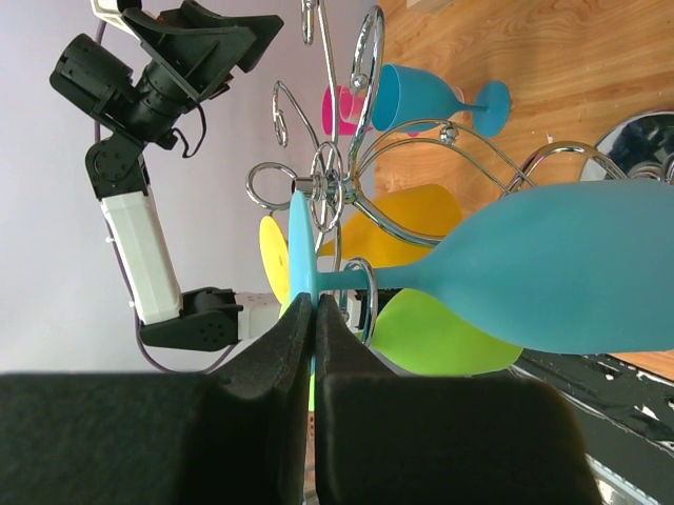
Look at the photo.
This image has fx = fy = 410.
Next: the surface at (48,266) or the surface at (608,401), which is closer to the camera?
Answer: surface at (608,401)
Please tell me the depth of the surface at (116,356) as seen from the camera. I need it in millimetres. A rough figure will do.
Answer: 868
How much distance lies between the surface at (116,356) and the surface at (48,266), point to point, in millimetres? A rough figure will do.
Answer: 227
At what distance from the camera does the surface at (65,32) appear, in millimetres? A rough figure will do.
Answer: 747
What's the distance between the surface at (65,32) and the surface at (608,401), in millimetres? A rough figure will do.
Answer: 1014
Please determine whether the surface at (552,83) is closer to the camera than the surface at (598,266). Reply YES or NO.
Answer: NO
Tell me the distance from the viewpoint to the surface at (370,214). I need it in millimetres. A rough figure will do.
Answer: 259
